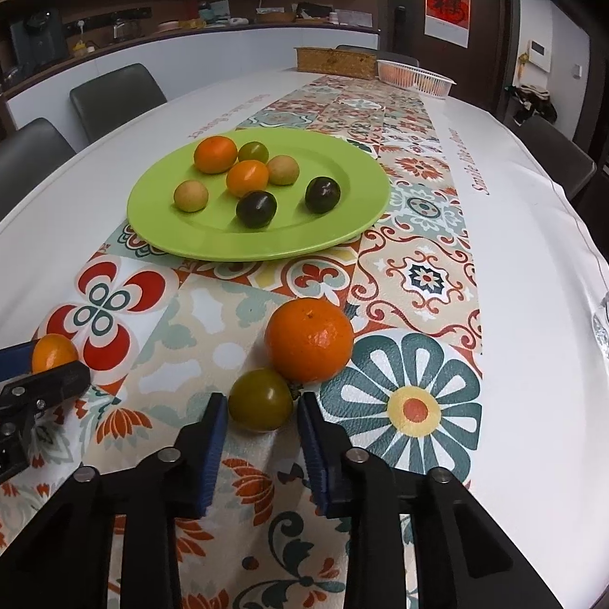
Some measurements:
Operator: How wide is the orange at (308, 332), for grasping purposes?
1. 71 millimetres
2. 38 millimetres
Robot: 2
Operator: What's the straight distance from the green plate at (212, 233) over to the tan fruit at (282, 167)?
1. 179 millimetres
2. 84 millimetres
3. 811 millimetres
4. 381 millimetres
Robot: 2
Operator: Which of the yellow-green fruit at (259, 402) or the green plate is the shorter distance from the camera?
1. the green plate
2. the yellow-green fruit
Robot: 2
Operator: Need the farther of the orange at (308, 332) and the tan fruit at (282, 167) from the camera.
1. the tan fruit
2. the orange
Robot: 1
